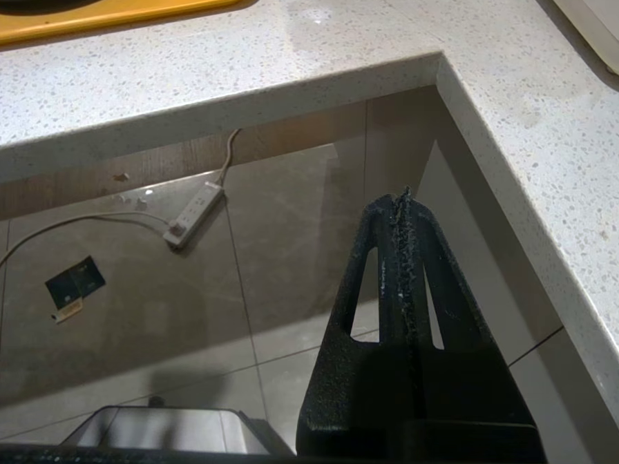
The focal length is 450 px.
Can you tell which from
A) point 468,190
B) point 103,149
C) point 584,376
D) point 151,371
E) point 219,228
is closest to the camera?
point 584,376

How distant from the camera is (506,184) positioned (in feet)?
1.04

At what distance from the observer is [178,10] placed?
399mm

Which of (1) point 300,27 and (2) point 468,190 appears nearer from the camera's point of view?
(1) point 300,27

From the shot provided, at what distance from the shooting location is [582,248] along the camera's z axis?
0.27m

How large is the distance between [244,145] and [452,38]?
107.1 centimetres

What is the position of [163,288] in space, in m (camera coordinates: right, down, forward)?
(-0.374, 0.147, 1.195)

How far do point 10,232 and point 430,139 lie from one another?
4.158 ft

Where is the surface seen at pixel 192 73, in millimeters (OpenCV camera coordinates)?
(-93, -128, 370)

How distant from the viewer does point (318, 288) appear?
3.824ft

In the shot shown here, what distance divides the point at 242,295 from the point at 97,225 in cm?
47.2

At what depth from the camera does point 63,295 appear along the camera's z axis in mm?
1216

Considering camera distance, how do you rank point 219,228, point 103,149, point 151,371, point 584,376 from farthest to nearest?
point 219,228 > point 151,371 > point 103,149 > point 584,376

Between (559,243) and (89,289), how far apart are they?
1.20 metres

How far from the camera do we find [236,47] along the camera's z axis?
381mm

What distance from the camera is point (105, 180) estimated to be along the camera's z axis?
138.6 centimetres

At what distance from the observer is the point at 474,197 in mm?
429

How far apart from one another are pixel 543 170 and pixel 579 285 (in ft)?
0.28

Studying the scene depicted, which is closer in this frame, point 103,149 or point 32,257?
point 103,149

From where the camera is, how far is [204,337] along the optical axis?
44.65 inches

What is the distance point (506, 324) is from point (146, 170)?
120.4cm

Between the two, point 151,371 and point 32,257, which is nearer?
point 151,371

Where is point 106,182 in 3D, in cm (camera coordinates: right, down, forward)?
(-59.5, -14.6, 138.0)
